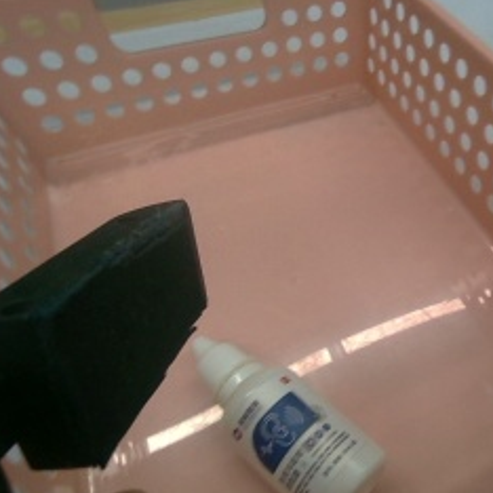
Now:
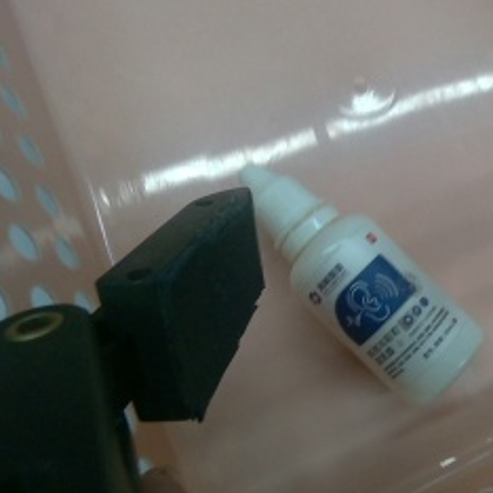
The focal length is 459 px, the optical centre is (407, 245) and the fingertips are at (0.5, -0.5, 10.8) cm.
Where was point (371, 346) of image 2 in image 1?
[281, 472]
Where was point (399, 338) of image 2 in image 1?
[302, 459]
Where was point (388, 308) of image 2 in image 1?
[294, 434]
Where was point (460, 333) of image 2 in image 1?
[358, 453]
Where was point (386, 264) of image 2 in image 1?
[295, 398]
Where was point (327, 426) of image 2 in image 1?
out of view
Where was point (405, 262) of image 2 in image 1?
[314, 397]
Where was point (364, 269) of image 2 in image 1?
[276, 403]
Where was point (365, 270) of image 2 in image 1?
[277, 404]
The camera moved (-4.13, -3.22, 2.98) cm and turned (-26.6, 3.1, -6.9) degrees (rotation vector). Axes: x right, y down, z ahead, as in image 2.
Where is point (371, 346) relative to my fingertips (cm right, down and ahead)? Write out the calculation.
In image 1: (281, 472)
Lens distortion: small
With the camera's turn undone = (281, 472) rotated by (26.6, -3.1, 6.9) degrees = (255, 228)
Disparity in y = 228 - 346 = -118 px
Pixels from centre = 228 - 245 = -17 px
Depth = (focal length · move down - pixels from centre · move ahead) / disparity = (459 · (-3.22) - (-17) · 2.98) / (-118) = (-1477.98 - (-50.66)) / (-118) = -1427.32 / (-118) = 12.1 cm
Right of the camera = (x - centre x) · depth / focal length = (371 - 407) · 12.1 / 459 = -0.9 cm
Down from the camera = (y - centre y) · depth / focal length = (346 - 245) · 12.1 / 459 = 2.7 cm
From the fingertips = (right, down, depth) - fingertips = (-0.9, 2.7, 12.1) - (0.5, -0.5, 10.8) = (-1.4, 3.2, 1.3) cm
Between the fingers? no
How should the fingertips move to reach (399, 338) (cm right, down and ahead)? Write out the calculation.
In image 1: (302, 459)
Lens distortion: small
With the camera's turn undone = (302, 459) rotated by (26.6, -3.1, 6.9) degrees = (275, 220)
Disparity in x = 275 - 399 = -124 px
Pixels from centre = 275 - 407 = -132 px
Depth = (focal length · move right - pixels from centre · move ahead) / disparity = (459 · (-4.13) - (-132) · 2.98) / (-124) = (-1895.67 - (-393.36)) / (-124) = -1502.31 / (-124) = 12.1 cm
Right of the camera = (x - centre x) · depth / focal length = (399 - 407) · 12.1 / 459 = -0.2 cm
Down from the camera = (y - centre y) · depth / focal length = (338 - 245) · 12.1 / 459 = 2.5 cm
From the fingertips = (right, down, depth) - fingertips = (-0.2, 2.5, 12.1) - (0.5, -0.5, 10.8) = (-0.7, 3.0, 1.3) cm
Between the fingers? no
